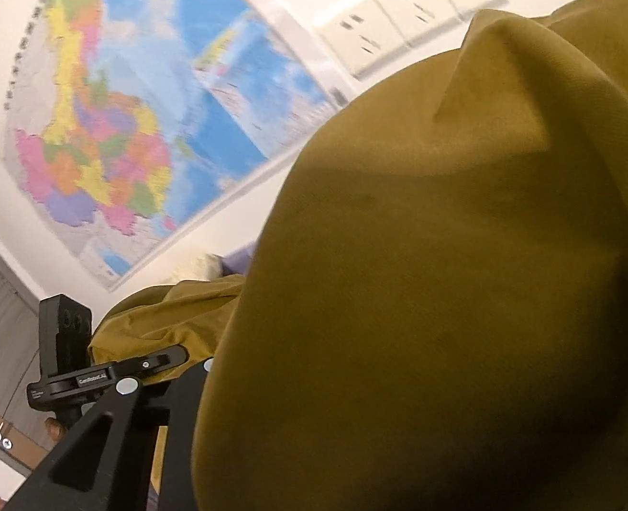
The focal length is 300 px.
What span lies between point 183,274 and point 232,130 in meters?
0.314

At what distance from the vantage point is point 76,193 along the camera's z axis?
21.22 inches

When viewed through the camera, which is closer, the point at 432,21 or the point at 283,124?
the point at 432,21

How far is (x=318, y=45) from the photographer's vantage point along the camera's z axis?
0.989 ft

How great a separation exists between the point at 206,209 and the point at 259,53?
0.981ft

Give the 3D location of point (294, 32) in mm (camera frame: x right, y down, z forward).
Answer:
(-21, -279, 293)

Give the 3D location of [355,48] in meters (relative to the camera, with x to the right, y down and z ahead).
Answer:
(0.055, -0.254, 0.297)

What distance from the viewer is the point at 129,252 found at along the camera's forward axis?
656 mm

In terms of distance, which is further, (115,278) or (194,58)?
(115,278)

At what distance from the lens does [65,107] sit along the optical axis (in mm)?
375

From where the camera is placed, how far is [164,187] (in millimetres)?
494

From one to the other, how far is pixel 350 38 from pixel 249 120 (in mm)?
186

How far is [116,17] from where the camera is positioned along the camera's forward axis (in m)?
0.263

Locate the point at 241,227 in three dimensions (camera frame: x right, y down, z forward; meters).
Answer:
(-0.134, -0.052, 0.533)

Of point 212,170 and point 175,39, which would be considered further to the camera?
point 212,170

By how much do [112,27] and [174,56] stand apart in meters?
0.145

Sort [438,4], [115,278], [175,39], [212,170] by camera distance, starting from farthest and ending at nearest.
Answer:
[115,278], [212,170], [175,39], [438,4]

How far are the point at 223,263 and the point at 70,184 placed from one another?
45.0 centimetres

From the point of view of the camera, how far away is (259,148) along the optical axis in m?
0.417

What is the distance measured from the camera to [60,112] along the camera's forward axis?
0.384 m

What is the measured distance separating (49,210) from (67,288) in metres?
0.513

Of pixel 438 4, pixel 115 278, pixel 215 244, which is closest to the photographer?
pixel 438 4

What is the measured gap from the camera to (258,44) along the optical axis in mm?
307
